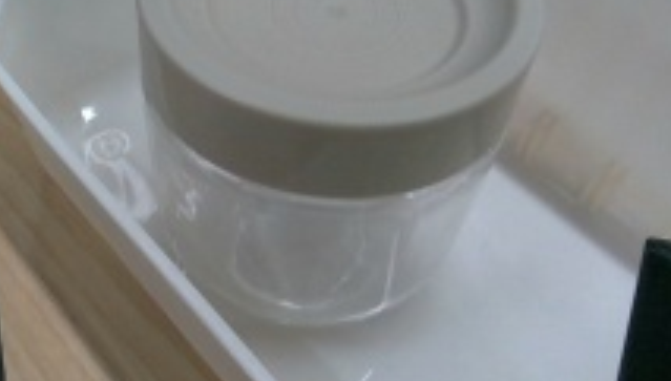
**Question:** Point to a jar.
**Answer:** (338, 23)

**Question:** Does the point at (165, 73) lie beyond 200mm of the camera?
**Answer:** no

